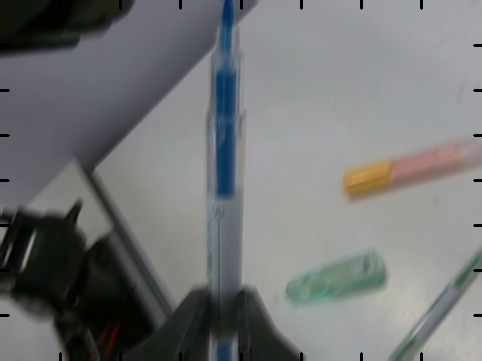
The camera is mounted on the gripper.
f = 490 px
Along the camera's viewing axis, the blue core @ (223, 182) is 12.5 centimetres out.
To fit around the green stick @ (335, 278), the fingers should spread 2.7 centimetres.
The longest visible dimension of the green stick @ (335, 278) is 8.7 centimetres.
